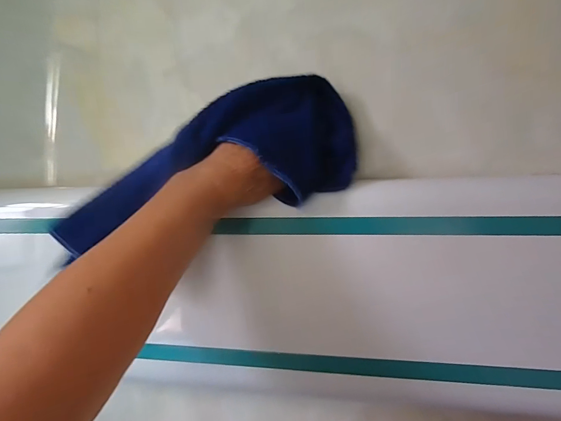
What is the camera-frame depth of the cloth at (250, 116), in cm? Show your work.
Opposite edges: (51, 229), (357, 152)
True size parallel to the image plane ≈ 26.4 cm
Apparent size = √((357 − 51)² + (229 − 152)²) = 316 px
Focal length ≈ 320 px
Distance = focal length × true size ÷ apparent size = 320 × 26.4 ÷ 316 = 26.7 cm
